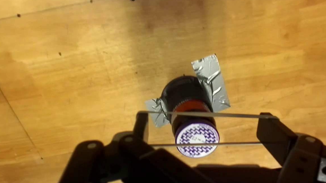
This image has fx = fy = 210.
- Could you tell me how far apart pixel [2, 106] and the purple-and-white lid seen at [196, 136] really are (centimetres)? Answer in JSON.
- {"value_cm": 40.6}
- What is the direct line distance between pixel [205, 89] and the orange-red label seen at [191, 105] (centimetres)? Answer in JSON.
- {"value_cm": 9.5}
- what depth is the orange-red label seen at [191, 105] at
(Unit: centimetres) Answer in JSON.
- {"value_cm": 33.9}
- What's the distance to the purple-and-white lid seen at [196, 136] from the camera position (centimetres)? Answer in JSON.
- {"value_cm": 30.8}
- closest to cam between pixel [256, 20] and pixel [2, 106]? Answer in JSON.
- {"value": "pixel [256, 20]"}
